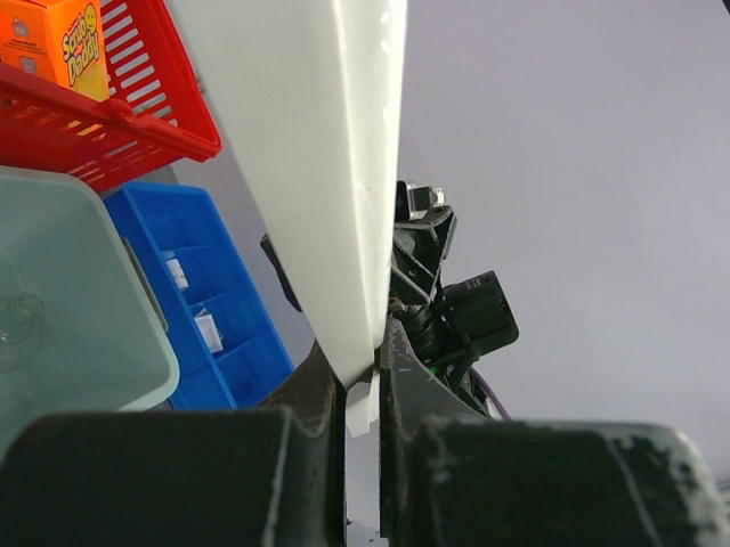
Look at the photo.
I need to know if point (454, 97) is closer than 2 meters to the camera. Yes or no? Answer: yes
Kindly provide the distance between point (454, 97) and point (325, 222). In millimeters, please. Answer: approx. 741 millimeters
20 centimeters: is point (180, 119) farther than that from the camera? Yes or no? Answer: yes
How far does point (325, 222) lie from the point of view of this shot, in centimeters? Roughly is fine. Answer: approx. 7 centimeters
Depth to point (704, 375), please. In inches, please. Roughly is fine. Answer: approx. 27 inches
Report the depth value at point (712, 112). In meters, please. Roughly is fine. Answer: approx. 0.66 meters
